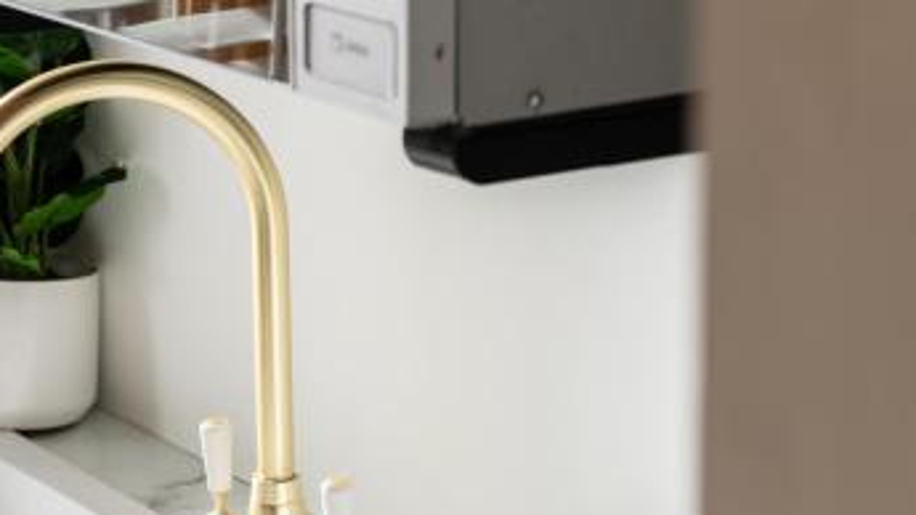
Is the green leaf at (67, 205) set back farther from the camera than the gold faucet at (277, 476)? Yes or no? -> Yes.
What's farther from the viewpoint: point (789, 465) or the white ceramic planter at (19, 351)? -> The white ceramic planter at (19, 351).
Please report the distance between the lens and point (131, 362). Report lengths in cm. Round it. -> 286 cm.
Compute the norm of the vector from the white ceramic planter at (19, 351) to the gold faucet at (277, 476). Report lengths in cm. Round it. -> 47 cm.
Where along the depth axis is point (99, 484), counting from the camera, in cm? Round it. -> 269 cm.
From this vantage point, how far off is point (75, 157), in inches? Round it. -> 111 in.
